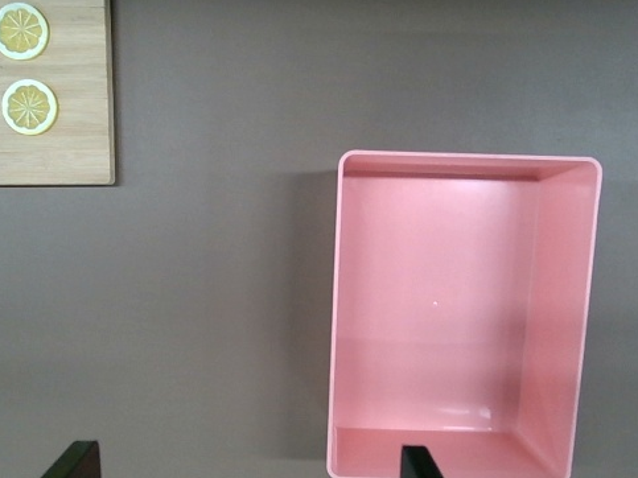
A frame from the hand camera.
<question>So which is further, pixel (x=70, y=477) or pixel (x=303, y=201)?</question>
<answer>pixel (x=303, y=201)</answer>
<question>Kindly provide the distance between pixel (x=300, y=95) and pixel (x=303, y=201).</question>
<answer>115 mm</answer>
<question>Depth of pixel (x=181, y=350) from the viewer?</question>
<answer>580 mm</answer>
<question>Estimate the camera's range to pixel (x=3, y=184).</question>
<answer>552 mm</answer>
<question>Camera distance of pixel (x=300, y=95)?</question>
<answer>566 mm</answer>
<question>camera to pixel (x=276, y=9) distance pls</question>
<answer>560 mm</answer>
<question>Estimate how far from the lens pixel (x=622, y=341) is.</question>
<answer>600 mm</answer>
